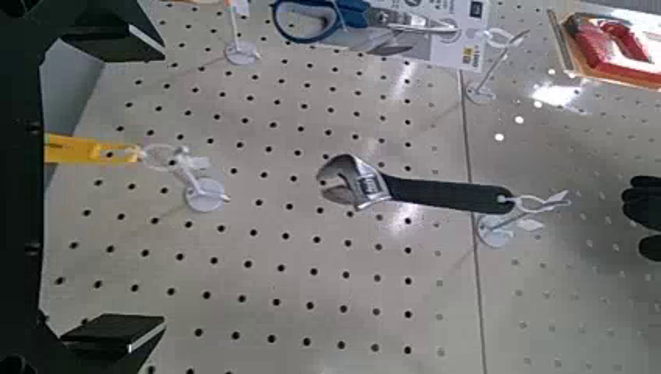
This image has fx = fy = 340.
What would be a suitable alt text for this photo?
Hand tools hang from hooks on a pale pegboard, seen past a dark gripper at the left edge.
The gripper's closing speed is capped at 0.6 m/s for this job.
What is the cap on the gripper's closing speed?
The gripper's closing speed is capped at 0.6 m/s.
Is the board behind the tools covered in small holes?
Yes, the board has many small holes in it.
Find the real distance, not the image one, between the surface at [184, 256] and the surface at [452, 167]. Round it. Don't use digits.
twenty-eight centimetres
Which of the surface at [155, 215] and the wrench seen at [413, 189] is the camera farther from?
the surface at [155, 215]
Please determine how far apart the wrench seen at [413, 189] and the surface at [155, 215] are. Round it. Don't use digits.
twenty-two centimetres
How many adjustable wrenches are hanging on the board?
Just one
